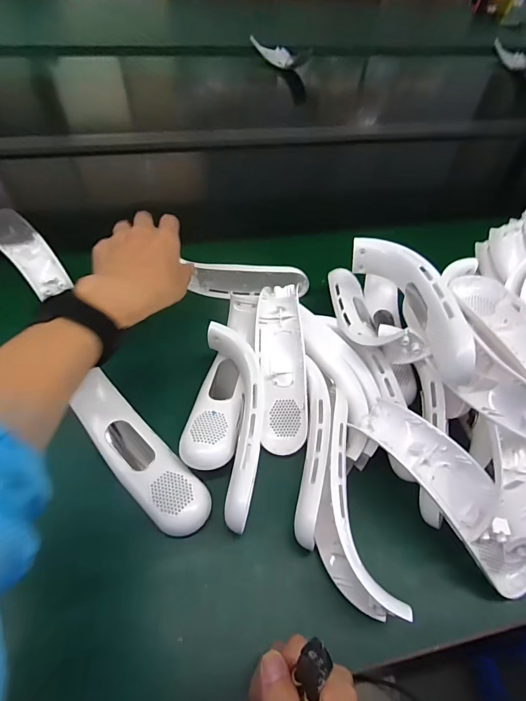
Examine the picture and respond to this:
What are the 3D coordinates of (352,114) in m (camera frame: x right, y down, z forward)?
(0.410, -1.066, 1.827)

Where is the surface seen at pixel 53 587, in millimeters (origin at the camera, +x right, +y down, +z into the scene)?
(-177, 201, 336)

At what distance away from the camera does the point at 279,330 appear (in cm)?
42.4

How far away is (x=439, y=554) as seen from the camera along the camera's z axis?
339 millimetres

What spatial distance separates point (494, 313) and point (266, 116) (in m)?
1.76

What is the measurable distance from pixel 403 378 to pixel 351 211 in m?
0.90

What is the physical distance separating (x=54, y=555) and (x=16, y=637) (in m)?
0.06

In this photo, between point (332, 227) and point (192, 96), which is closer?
point (332, 227)

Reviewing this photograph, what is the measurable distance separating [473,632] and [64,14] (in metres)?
2.10

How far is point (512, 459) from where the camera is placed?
0.31m

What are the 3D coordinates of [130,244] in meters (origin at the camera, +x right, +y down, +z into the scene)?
(-0.115, -0.092, 0.358)

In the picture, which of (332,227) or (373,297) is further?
(332,227)

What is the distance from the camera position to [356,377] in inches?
15.60

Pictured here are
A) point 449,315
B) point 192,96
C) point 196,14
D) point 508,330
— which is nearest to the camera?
point 449,315

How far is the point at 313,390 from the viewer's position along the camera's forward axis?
39.1 cm

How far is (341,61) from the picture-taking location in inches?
67.66

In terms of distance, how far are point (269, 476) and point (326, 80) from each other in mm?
1951

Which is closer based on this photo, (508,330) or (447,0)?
(508,330)

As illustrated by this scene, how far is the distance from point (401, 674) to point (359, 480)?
0.95m

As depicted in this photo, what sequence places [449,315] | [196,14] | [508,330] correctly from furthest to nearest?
[196,14]
[508,330]
[449,315]

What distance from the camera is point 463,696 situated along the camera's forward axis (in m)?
0.84

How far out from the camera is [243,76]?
5.348 ft

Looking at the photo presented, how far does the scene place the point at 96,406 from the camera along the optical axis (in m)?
0.39
